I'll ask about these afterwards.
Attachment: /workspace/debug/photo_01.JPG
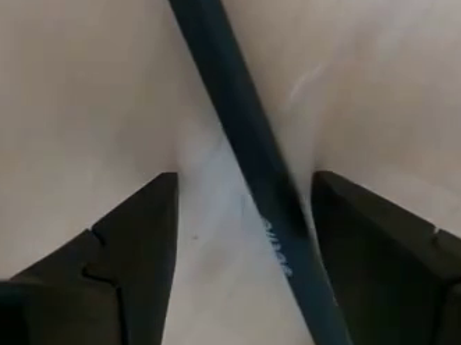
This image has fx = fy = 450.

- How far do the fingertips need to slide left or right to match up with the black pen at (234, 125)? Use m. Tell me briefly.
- From here, 0.003 metres to the left.
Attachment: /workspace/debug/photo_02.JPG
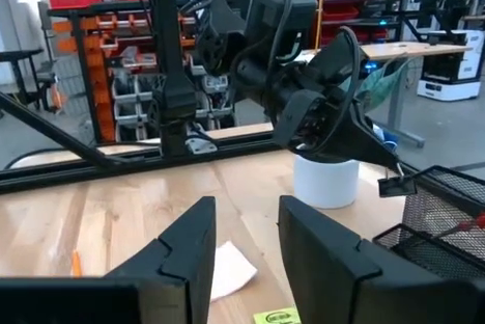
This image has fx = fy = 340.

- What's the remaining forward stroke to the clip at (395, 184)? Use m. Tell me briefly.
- The clip at (395, 184): 0.235 metres.
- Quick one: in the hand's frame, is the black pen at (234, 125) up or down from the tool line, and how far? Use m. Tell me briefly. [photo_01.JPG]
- 0.018 metres up.
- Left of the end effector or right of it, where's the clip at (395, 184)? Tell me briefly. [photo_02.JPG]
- Looks like right.
